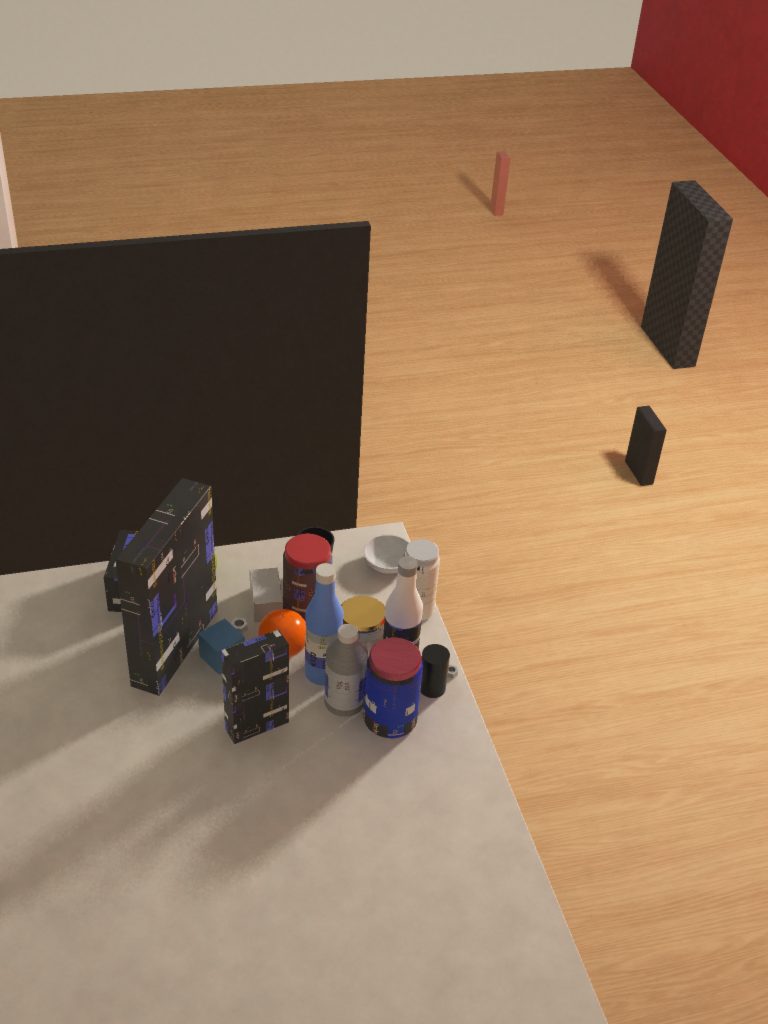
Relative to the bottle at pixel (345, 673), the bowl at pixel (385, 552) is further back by 0.36 m.
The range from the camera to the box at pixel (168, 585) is 1.91 m.
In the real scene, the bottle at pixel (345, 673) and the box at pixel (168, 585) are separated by 0.30 m, point to point.
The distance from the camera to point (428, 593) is 2.11 m.
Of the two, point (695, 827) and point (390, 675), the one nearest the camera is point (390, 675).
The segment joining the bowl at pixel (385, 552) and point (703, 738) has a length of 1.29 m.
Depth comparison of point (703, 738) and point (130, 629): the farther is point (703, 738).
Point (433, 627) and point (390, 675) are 0.30 m apart.
